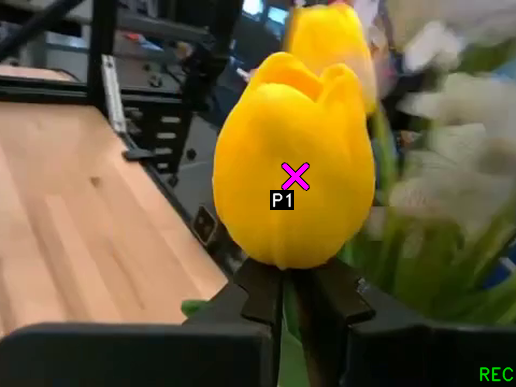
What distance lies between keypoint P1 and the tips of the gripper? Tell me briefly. About 38 mm.
